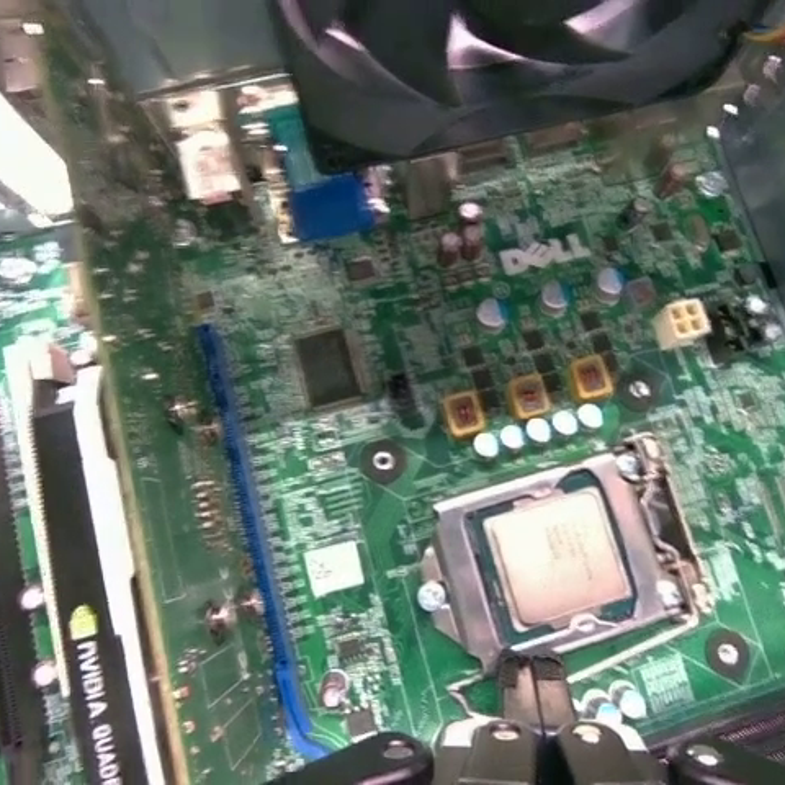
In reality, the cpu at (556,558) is 3 centimeters wide.
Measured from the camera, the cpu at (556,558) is 17 centimeters away.
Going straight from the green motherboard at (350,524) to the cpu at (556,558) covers 6 centimeters.
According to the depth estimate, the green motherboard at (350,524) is 17 centimeters from the camera.
